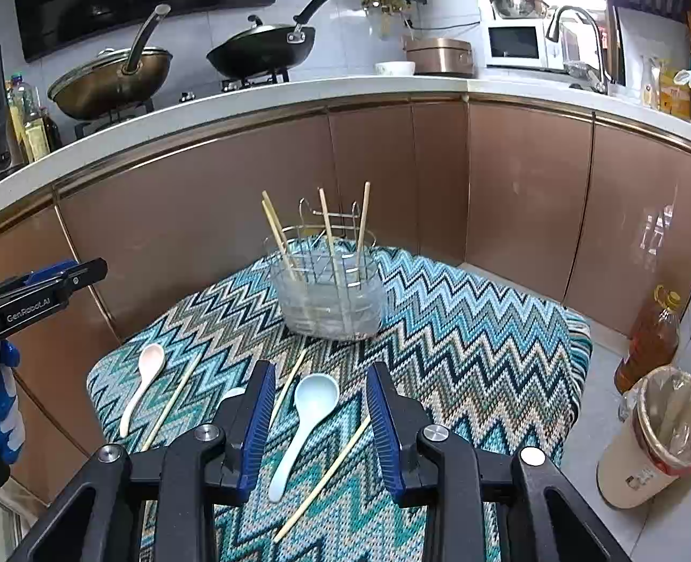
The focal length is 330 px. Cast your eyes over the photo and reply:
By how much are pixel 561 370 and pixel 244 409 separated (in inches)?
15.65

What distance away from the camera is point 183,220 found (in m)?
0.536

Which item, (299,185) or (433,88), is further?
(433,88)

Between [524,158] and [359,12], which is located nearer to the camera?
[524,158]

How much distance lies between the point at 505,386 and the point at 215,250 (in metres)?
0.542

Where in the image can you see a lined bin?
[661,435]

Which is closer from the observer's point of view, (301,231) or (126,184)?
(126,184)

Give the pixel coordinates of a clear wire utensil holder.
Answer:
[328,291]

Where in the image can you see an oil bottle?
[647,344]

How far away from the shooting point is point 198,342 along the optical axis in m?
0.457

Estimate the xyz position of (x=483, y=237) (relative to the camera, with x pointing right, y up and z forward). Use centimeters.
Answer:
(52.4, 16.5, 117.2)

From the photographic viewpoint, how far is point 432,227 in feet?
3.491

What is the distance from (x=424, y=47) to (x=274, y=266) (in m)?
1.352

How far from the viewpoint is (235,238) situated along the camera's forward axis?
62.2cm

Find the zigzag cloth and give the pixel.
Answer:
[474,350]

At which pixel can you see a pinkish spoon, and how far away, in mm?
(145, 379), 383 mm

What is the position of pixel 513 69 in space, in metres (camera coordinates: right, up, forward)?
(0.804, 0.980, 1.164)

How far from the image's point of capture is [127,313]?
519mm

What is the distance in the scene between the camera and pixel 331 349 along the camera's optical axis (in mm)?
428

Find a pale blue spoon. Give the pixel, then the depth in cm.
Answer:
(305, 430), 31.6 cm

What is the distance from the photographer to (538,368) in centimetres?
34.9

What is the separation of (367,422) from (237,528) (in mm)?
173

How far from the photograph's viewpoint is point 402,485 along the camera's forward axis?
65 mm
